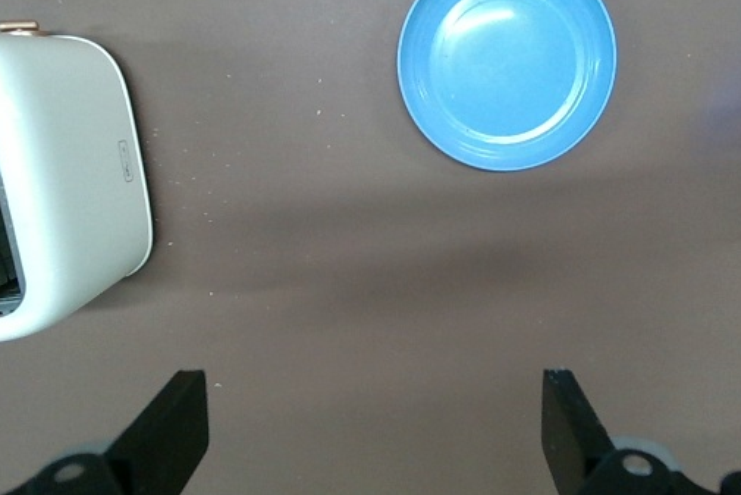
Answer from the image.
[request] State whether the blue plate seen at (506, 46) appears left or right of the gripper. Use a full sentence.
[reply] In this image, the blue plate seen at (506, 46) sits on the gripper's right.
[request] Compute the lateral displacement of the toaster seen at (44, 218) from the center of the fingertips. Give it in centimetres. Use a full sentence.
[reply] Laterally, the toaster seen at (44, 218) lies away from the gripper tips by 24.8 centimetres to the left.
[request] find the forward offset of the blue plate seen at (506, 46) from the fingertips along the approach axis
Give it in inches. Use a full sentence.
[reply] Along the gripper's pointing direction, the blue plate seen at (506, 46) lies ahead of the fingertips by 14.8 inches.
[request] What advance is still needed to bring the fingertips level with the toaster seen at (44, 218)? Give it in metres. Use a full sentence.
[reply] Along the gripper's pointing direction, the toaster seen at (44, 218) lies ahead of the fingertips by 0.232 metres.
